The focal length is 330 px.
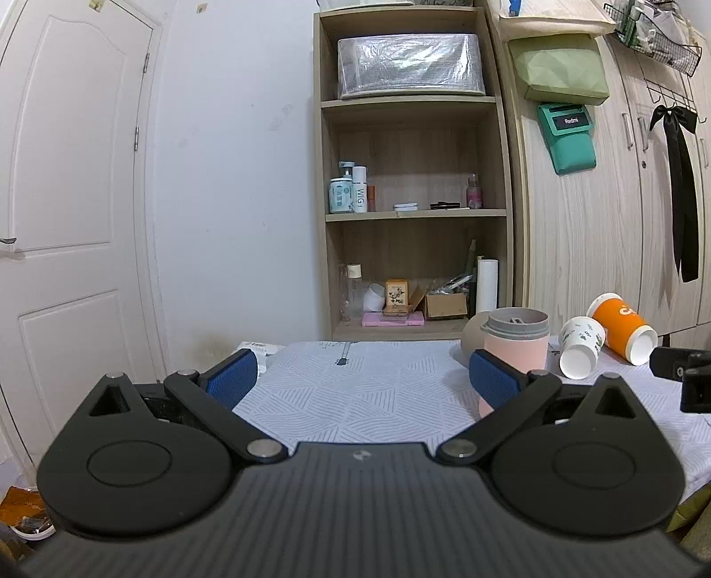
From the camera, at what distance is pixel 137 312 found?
1.12 meters

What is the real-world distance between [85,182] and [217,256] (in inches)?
24.13

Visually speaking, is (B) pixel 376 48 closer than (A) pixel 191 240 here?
Yes

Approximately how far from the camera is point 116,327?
988 millimetres

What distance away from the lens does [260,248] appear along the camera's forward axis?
118.6cm

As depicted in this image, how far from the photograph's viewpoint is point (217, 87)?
3.625 ft

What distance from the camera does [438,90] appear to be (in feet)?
2.32

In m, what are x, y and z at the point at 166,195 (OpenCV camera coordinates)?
(-0.816, -0.323, 1.188)

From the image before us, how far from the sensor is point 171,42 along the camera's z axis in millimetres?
1074

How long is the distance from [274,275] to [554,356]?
3.247 ft

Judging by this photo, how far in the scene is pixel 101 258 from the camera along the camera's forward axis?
3.041 ft

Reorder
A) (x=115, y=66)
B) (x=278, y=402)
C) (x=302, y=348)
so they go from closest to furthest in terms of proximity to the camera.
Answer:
(x=278, y=402) < (x=302, y=348) < (x=115, y=66)

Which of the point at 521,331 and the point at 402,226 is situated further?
the point at 402,226

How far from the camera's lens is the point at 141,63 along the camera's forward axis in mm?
966

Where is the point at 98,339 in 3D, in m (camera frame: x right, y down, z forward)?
(-0.938, 0.238, 0.886)

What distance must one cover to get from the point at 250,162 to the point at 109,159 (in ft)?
1.90

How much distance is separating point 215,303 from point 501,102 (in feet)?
3.99
